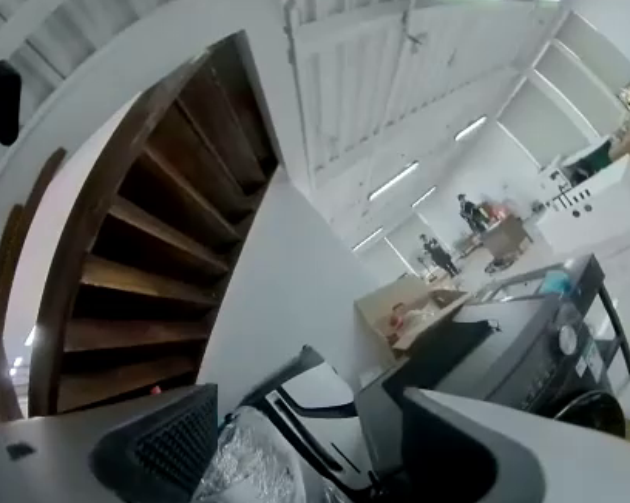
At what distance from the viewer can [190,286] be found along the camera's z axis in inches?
58.45

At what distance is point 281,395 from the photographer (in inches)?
43.08

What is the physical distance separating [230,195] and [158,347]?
1.114 meters

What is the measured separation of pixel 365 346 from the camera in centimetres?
168.0

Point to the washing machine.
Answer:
[536,340]

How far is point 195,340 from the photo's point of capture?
1503mm

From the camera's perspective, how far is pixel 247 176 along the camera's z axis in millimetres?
1768

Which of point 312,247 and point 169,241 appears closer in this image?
point 169,241

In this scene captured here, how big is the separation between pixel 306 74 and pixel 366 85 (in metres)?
0.764

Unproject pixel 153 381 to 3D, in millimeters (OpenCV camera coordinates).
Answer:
(-952, 746, 1075)

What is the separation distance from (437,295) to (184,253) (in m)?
1.647

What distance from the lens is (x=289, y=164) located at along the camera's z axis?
1955mm

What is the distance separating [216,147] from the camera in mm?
1362

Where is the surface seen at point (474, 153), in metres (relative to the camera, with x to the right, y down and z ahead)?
(3.909, -2.493, 5.063)

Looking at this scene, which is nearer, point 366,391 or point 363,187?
point 366,391

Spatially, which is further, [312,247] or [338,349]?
[312,247]

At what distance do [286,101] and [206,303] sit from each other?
4.786ft

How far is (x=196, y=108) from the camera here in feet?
3.495
